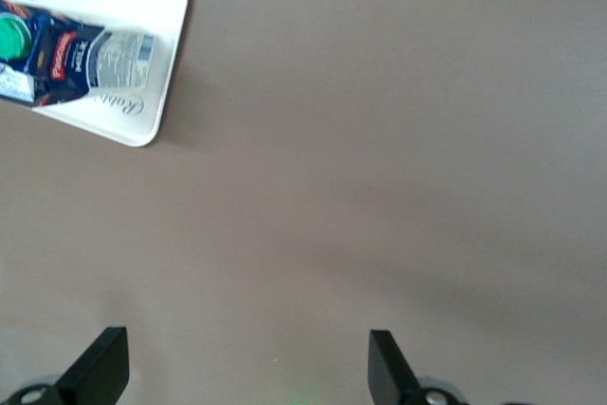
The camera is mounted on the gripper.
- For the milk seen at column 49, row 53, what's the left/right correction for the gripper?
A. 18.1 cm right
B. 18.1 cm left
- B
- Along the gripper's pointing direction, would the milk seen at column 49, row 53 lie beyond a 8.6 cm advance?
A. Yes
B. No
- A
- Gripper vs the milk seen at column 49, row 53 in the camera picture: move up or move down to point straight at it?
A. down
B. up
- B
